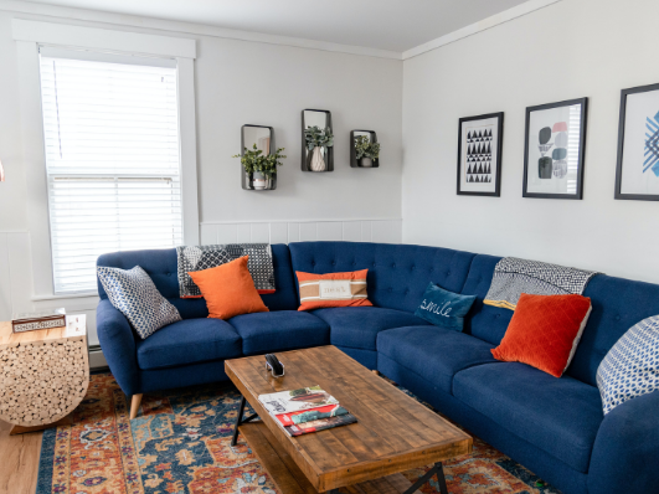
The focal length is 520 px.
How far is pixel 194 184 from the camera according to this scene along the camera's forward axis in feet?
13.0

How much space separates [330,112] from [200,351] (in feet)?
7.57

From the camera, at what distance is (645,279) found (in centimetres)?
272

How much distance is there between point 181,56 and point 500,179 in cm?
245

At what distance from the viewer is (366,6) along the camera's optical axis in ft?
11.3

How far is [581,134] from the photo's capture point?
301 centimetres

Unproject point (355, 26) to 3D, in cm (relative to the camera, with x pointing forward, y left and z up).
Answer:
(387, -19, 163)

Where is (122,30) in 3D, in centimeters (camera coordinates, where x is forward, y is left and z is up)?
(369, 143, 150)

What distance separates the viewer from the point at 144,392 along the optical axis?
3054 mm

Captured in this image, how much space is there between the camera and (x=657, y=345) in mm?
2049

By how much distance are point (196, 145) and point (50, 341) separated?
5.81 ft

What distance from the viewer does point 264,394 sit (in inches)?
89.1

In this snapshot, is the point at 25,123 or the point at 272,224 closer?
the point at 25,123

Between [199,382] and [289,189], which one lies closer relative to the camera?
[199,382]

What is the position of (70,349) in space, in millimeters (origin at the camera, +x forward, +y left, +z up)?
(2833, 1367, -541)

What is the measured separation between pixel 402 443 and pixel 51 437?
1962 millimetres

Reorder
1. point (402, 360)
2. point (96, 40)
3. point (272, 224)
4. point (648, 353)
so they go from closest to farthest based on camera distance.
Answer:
point (648, 353) → point (402, 360) → point (96, 40) → point (272, 224)

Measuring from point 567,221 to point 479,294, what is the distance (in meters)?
0.69

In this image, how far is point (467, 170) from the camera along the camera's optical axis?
3.92 meters

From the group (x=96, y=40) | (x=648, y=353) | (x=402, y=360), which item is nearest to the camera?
(x=648, y=353)

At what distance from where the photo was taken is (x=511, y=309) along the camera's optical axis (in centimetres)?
294

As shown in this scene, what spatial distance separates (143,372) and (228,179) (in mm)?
1668
